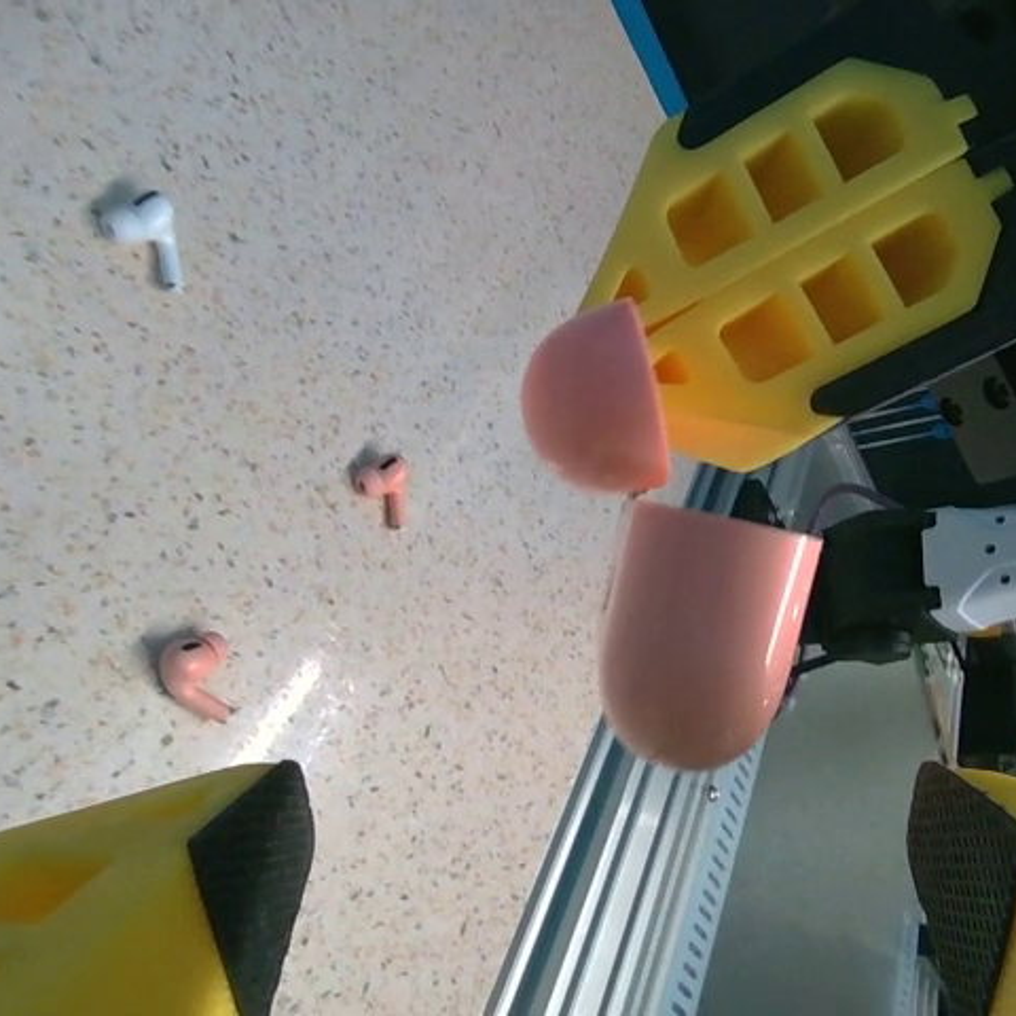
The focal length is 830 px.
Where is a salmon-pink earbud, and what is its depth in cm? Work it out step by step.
Position in the image: (191, 657)
Edge pixels: (191, 635), (199, 713)
Apparent size = √((199 − 191)² + (713 − 635)²) = 78 px
Physical size ≈ 2.6 cm
Distance = focal length × physical size ÷ apparent size = 830 × 2.6 ÷ 78 = 27.7 cm
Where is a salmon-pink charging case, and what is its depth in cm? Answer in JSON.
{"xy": [710, 591], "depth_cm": 9.0}
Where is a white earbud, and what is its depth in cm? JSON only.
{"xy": [144, 221], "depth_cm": 27.0}
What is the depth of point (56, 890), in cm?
6.7
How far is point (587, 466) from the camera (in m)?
0.09
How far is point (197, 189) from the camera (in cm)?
29.8
